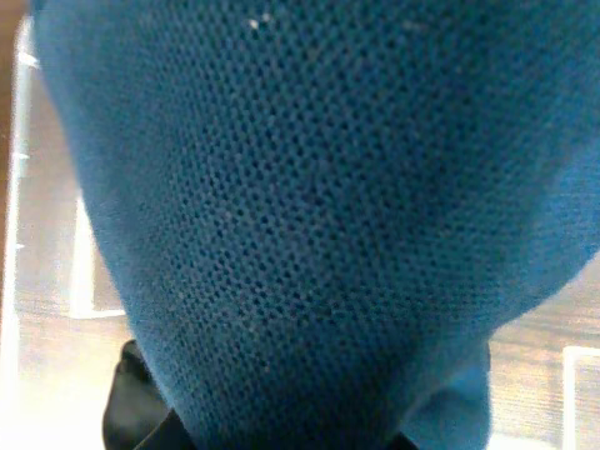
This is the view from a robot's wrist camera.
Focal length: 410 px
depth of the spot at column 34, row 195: 23 centimetres
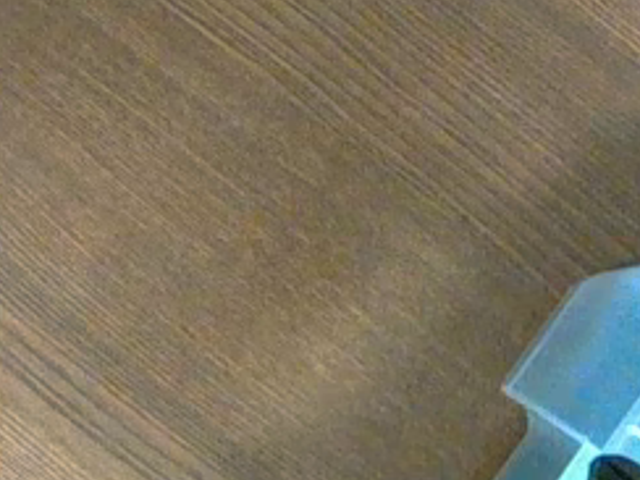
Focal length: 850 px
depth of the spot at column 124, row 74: 35 centimetres
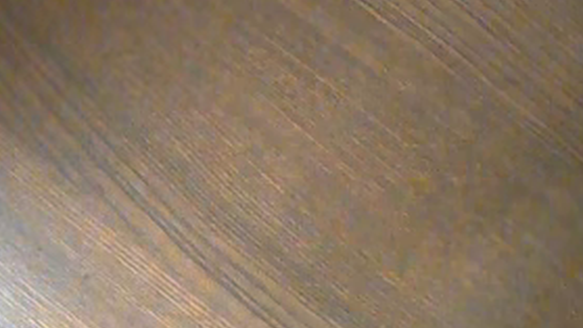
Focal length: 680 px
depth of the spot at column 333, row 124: 36 centimetres
